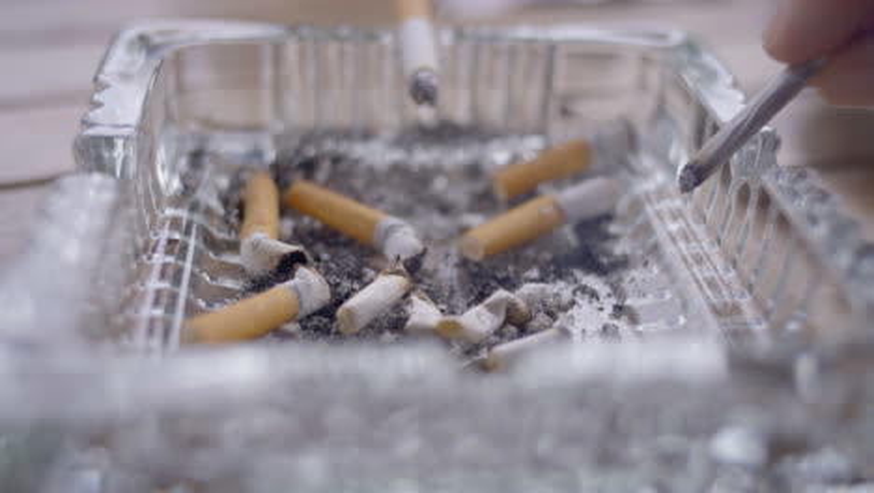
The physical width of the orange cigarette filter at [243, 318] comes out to 0.008 meters.
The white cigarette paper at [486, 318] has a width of 0.007 meters.
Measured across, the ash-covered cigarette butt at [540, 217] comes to 0.009 meters.
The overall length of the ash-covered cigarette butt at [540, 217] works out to 0.038 meters.
